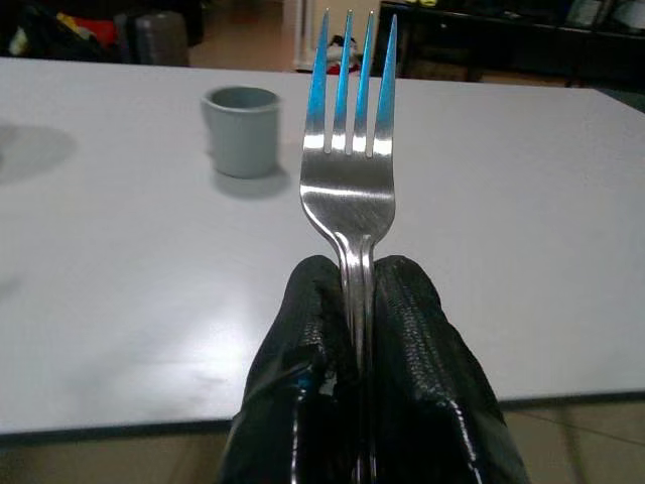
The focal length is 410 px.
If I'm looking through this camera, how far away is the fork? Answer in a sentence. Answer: The scene depth at the fork is 114 mm.
